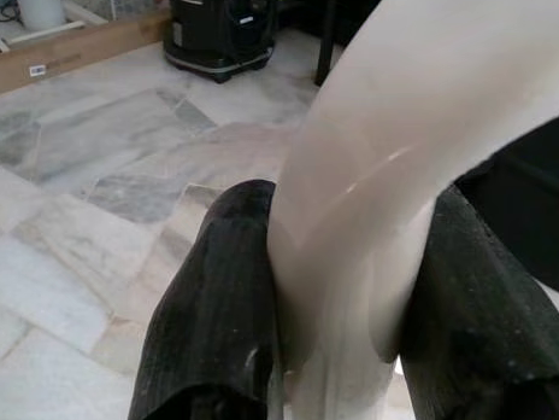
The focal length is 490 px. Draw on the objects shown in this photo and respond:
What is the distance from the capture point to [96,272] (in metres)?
1.010

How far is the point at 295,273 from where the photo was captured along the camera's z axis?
68 millimetres

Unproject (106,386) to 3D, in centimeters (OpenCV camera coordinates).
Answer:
(-29.9, 30.5, 84.1)

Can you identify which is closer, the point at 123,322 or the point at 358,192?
the point at 358,192

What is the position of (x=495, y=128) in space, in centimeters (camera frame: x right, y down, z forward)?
(3.7, -1.4, 8.3)

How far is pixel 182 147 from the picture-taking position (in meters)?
1.354

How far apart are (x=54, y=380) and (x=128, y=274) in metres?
0.248

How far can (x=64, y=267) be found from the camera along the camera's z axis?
101.1cm

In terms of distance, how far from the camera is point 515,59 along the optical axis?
0.077 metres

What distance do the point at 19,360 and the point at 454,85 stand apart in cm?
96.3

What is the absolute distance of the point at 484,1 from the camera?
0.268 feet

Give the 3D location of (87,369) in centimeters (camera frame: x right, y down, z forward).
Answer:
(-33.9, 28.1, 85.8)

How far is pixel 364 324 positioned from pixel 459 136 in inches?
1.51

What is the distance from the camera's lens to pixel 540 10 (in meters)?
0.076

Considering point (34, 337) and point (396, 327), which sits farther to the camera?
point (34, 337)

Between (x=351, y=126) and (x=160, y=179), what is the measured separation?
1197mm

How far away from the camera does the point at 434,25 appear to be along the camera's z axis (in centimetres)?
8.7

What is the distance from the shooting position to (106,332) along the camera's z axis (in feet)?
2.993

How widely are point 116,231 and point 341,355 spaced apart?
3.594 ft

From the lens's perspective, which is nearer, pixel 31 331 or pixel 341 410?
pixel 341 410

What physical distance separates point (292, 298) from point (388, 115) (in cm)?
4.1
